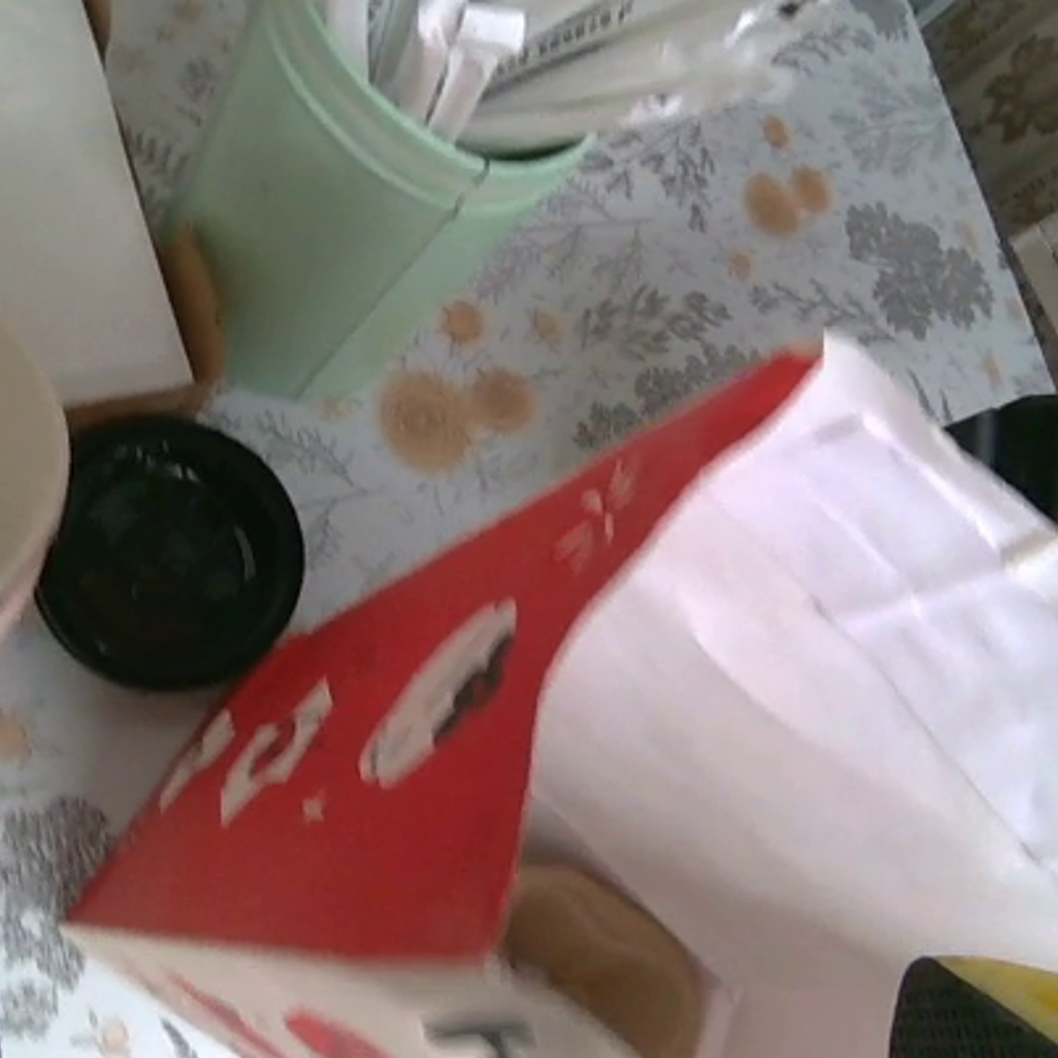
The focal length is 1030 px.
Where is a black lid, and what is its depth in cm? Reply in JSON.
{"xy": [169, 580], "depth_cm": 35.3}
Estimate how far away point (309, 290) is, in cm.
34.2
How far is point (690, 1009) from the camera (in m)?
0.37
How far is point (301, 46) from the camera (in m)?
0.27
